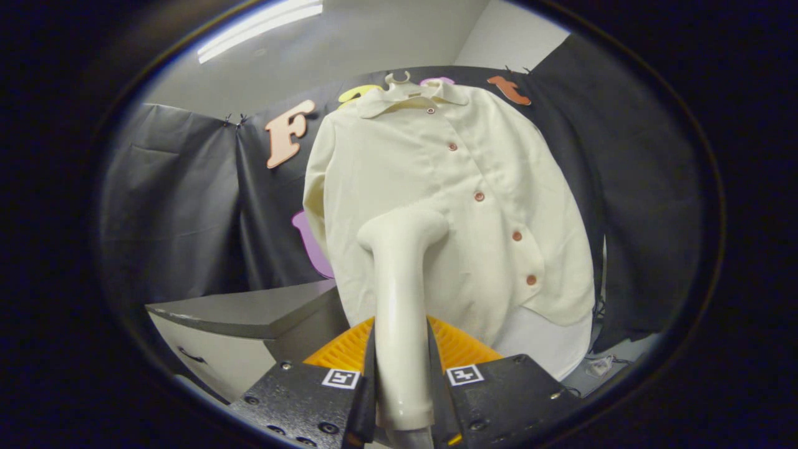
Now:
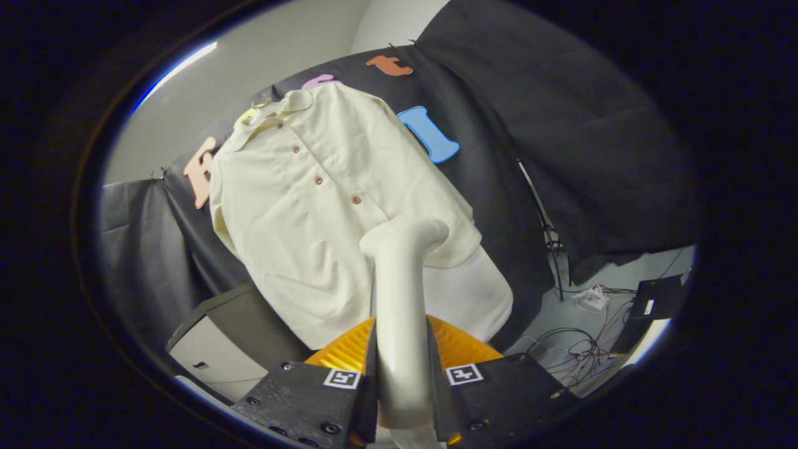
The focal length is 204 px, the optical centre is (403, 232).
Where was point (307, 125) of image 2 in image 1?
[463, 123]
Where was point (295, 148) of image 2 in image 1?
[451, 145]
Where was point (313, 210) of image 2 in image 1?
[464, 232]
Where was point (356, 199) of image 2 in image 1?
[515, 234]
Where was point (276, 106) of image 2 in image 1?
[420, 88]
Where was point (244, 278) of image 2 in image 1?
[292, 262]
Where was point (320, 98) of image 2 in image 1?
[476, 100]
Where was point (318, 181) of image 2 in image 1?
[478, 196]
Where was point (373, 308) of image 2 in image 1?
hidden
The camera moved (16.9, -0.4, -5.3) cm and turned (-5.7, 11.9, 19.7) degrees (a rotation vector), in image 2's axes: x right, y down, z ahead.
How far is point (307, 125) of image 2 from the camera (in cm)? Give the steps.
Same point in image 1: (463, 123)
Lens distortion: too large to triangulate
Depth ≈ 34.1 cm
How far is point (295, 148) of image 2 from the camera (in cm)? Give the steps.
Same point in image 1: (451, 145)
Lens distortion: too large to triangulate
Depth ≈ 33.0 cm
